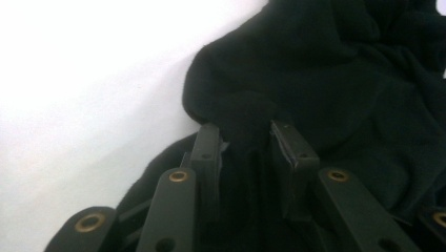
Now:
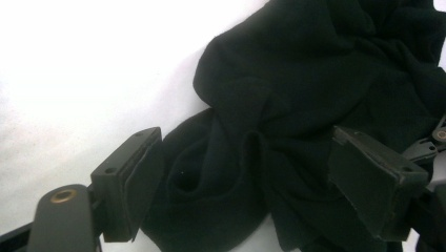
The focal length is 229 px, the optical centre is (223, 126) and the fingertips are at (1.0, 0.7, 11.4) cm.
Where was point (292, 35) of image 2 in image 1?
[292, 44]
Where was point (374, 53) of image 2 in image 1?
[380, 61]
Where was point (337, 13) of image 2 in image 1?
[341, 17]
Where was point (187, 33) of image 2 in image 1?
[173, 38]
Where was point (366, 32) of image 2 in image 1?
[370, 37]
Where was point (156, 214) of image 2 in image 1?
out of view
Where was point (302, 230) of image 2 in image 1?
out of view
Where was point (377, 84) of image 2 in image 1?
[383, 98]
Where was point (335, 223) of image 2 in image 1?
out of view
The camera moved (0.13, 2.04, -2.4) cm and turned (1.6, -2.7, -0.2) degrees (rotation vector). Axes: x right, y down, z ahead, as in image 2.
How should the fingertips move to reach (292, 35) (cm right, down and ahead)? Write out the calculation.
Match in image 1: (292, 44)
Lens distortion: small
With the camera's turn undone = (292, 44) rotated by (-1.6, 2.7, 0.2) degrees = (303, 50)
Parallax in y = 50 - 35 = 15 px
Pixels from centre = 50 - 126 = -76 px
Depth = (focal length × move down - pixels from centre × move ahead) / parallax = (229 × 2.04 - (-76) × (-2.4)) / 15 = (467.16 - 182.4) / 15 = 284.76 / 15 = 19.0 cm
Right of the camera = (x - centre x) × depth / focal length = (292 - 223) × 19.0 / 229 = 5.7 cm
Down from the camera = (y - centre y) × depth / focal length = (35 - 126) × 19.0 / 229 = -7.6 cm
From the fingertips = (right, down, depth) - fingertips = (5.7, -7.6, 19.0) - (1.0, 0.7, 11.4) = (4.7, -8.3, 7.6) cm
If I closed now, would that point be between the fingertips? no
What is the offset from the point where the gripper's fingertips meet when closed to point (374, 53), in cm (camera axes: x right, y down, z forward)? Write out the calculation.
Match in image 1: (380, 61)
Lens distortion: small
With the camera's turn undone = (380, 61) rotated by (-1.6, 2.7, 0.2) degrees = (395, 66)
Parallax in x = 395 - 374 = 21 px
Pixels from centre = 395 - 223 = 172 px
Depth = (focal length × move right - pixels from centre × move ahead) / parallax = (229 × 0.13 - 172 × (-2.4)) / 21 = (29.77 - (-412.8)) / 21 = 442.57 / 21 = 21.1 cm
Right of the camera ≈ 14.1 cm
Down from the camera ≈ -6.8 cm
From the fingertips = (right, down, depth) - fingertips = (14.1, -6.8, 21.1) - (1.0, 0.7, 11.4) = (13.1, -7.5, 9.7) cm
If I closed now, would that point be between the fingertips? no
